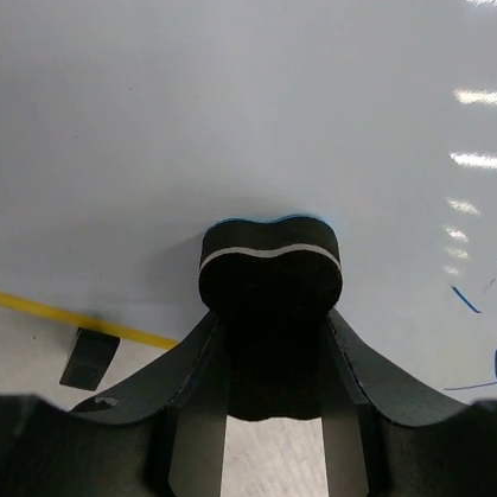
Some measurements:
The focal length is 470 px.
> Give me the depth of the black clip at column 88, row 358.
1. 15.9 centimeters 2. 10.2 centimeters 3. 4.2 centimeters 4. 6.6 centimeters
1
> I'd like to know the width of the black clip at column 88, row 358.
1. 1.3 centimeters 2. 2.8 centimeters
1
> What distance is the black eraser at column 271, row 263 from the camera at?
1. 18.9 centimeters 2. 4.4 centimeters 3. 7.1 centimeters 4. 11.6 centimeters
4
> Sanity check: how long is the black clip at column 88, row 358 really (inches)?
0.8 inches
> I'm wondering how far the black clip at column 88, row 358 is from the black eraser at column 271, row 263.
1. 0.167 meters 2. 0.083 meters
2
